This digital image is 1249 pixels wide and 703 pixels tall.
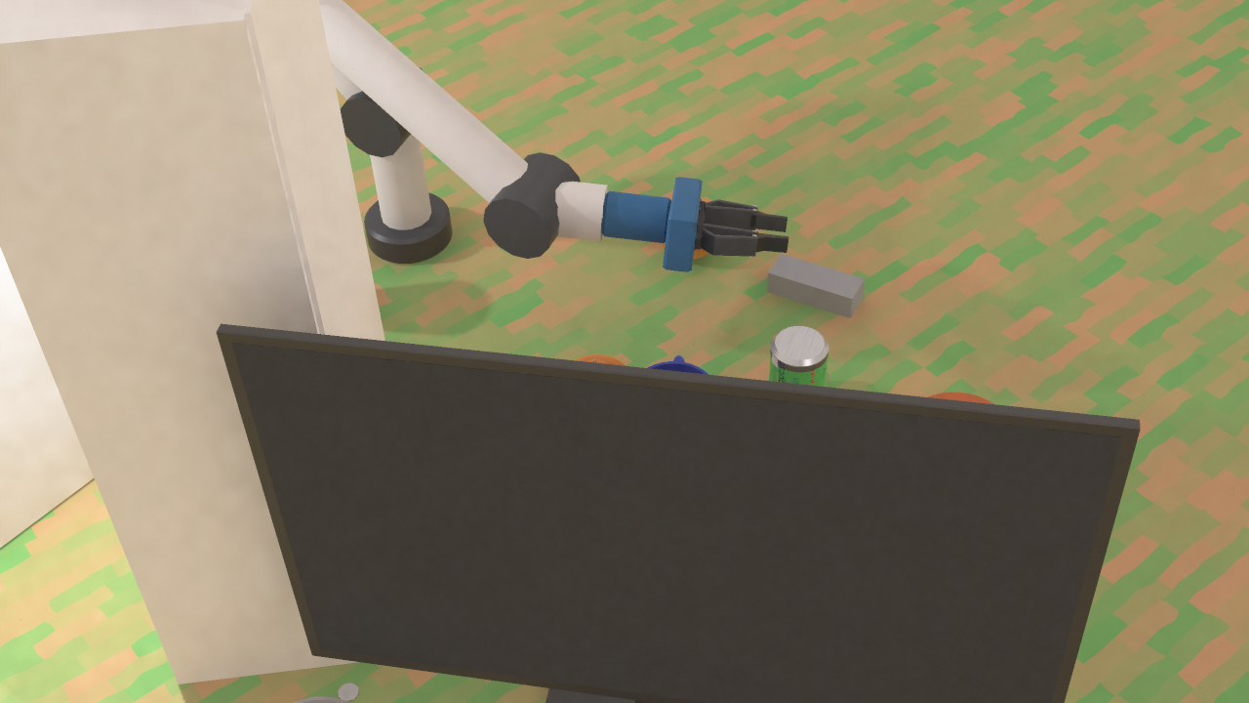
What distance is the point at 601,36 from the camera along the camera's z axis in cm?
205.0

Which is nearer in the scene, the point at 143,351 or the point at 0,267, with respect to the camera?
the point at 143,351

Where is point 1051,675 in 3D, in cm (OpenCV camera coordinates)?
(29.8, 22.6, 109.5)

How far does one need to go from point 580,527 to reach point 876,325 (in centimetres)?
64.6

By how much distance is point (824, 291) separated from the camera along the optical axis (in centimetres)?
163.7

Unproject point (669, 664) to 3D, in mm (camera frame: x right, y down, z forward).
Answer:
(34, 233, 1171)

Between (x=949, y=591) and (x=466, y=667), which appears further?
(x=466, y=667)

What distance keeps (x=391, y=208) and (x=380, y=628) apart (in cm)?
61.9

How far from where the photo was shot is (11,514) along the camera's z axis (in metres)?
1.450

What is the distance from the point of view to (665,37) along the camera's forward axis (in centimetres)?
204.3

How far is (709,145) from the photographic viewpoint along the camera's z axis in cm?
187.0

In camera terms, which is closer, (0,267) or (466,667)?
(466,667)

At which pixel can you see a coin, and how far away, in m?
(348, 692), 1.329 m

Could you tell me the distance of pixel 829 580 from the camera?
1068 millimetres

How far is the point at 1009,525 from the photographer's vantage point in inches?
39.25

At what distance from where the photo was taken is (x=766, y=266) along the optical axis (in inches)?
67.28

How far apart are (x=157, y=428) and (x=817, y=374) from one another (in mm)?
590

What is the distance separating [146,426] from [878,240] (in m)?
0.886
